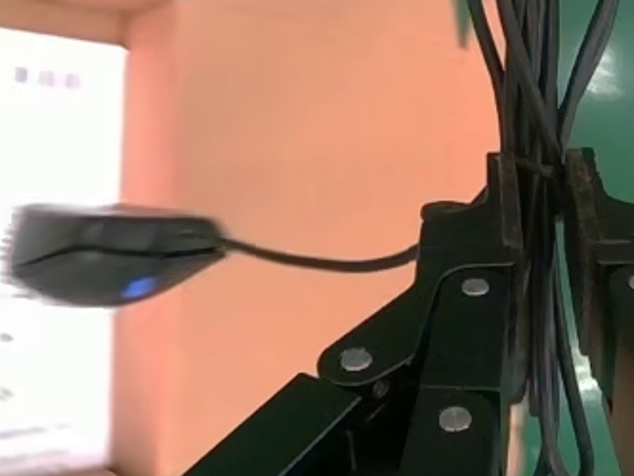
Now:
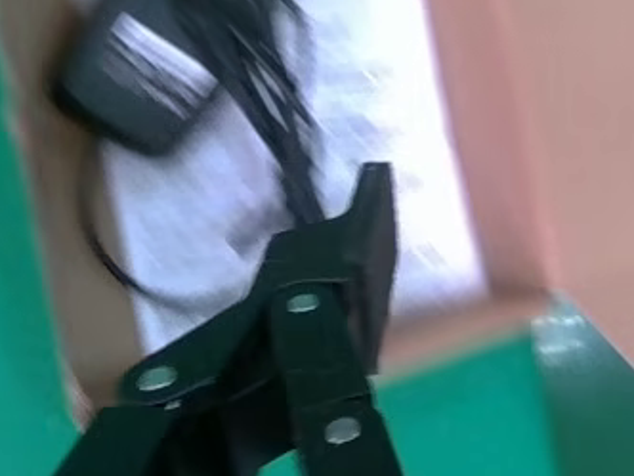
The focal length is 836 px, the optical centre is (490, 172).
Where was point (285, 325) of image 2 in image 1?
on the gripper
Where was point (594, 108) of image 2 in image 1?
[239, 322]
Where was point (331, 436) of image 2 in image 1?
on the gripper
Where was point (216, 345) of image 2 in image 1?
on the gripper
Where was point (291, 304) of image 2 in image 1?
on the gripper
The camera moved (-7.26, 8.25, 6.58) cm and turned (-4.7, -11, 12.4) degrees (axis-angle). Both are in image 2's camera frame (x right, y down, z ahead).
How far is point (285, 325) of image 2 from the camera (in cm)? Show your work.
In image 1: it moves with the camera, so can't triangulate
Depth ≈ 11.0 cm
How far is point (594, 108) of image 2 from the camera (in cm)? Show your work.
In image 1: (239, 322)
Lens distortion: small
With the camera's turn undone = (239, 322) rotated by (4.7, 11, -12.4) degrees = (436, 280)
Disparity in y = 280 - 108 = 172 px
Pixels from centre = 280 - 172 = 108 px
Depth = (focal length × move down - pixels from centre × move ahead) / disparity = (836 × 8.25 - 108 × 6.58) / 172 = (6897 - 710.64) / 172 = 6186.36 / 172 = 36.0 cm
